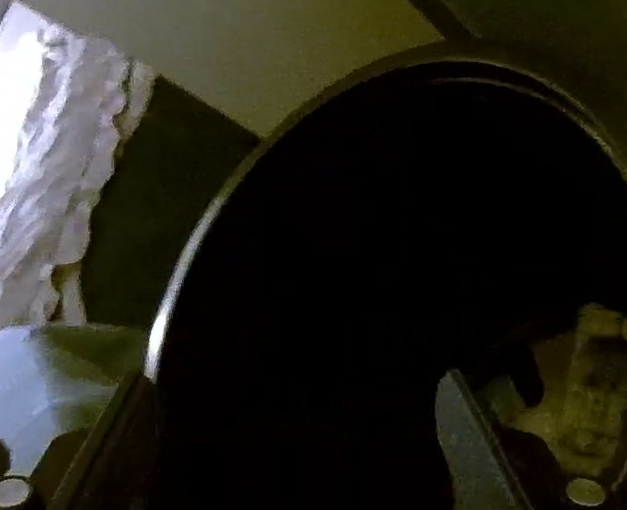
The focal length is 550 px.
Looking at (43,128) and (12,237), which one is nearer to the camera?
(12,237)

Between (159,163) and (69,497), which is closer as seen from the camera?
(69,497)

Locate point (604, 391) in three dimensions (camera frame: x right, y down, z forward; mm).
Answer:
(195, 91, 325)

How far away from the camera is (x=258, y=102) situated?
650mm

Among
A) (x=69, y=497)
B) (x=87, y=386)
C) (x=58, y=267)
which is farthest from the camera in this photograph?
(x=58, y=267)

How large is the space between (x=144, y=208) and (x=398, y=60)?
0.687m

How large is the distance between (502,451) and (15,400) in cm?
30.3

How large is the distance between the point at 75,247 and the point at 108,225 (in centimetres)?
6.6

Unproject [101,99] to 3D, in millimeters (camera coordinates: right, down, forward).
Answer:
(-380, -280, 914)

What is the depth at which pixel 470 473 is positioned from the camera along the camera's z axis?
9.5 centimetres

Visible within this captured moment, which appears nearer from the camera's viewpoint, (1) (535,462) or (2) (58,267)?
(1) (535,462)

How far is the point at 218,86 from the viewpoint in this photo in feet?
2.056

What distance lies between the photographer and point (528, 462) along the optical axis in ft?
0.288

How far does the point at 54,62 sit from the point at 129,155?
87.6cm

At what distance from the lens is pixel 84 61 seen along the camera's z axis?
3.190 ft

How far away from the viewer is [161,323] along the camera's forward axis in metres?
0.305

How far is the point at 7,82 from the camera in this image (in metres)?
2.151

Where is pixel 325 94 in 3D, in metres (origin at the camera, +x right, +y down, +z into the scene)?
(0.007, -0.086, 0.289)

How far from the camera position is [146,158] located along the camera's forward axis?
0.901 m

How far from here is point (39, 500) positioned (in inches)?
2.93

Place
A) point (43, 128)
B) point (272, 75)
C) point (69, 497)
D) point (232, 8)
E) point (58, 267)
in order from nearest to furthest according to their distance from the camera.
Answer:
point (69, 497)
point (232, 8)
point (272, 75)
point (58, 267)
point (43, 128)

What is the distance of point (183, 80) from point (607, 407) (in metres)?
0.553

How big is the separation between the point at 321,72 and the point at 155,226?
1.333 feet
